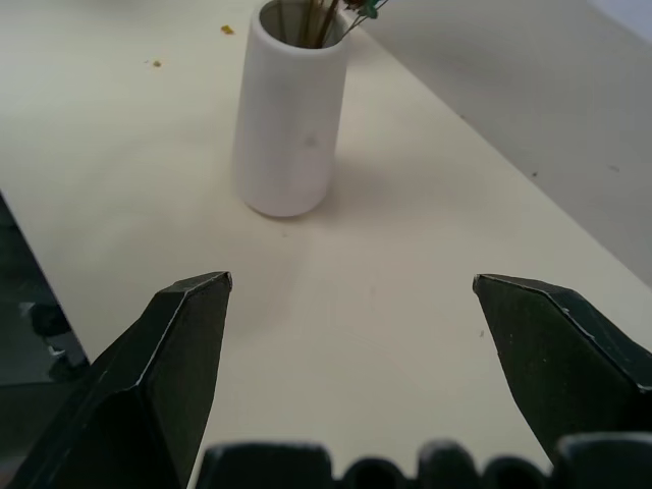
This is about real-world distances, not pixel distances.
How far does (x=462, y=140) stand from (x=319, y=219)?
0.634 feet

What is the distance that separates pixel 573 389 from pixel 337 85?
8.34 inches

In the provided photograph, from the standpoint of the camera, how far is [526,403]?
0.081 metres

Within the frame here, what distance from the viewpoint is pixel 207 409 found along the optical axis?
8.1cm

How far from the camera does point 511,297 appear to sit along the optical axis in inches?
3.42

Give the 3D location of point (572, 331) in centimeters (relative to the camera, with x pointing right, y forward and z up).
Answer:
(4.2, 6.8, -1.5)

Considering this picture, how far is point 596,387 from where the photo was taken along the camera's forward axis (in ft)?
0.207

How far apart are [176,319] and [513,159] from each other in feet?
1.405

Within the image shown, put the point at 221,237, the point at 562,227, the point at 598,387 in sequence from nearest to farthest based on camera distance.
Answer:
the point at 598,387 → the point at 221,237 → the point at 562,227

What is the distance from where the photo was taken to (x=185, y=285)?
86 mm

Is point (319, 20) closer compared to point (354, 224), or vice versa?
point (319, 20)

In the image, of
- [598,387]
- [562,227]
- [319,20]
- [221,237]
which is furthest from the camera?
[562,227]

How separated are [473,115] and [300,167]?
0.262 meters

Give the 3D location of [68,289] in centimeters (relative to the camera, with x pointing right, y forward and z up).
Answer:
(-16.5, 26.0, -3.1)

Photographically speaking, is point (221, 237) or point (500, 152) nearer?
point (221, 237)

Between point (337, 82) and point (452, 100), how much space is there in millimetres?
261

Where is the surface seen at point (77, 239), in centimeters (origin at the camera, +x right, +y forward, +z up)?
(-16.9, 27.7, 0.2)

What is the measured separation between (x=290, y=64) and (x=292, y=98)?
2.0cm

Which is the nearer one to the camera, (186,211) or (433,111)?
(186,211)

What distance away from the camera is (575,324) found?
0.068 m

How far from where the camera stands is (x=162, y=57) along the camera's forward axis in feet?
1.263

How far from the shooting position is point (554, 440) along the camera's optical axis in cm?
7.2

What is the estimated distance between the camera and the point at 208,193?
0.319 metres
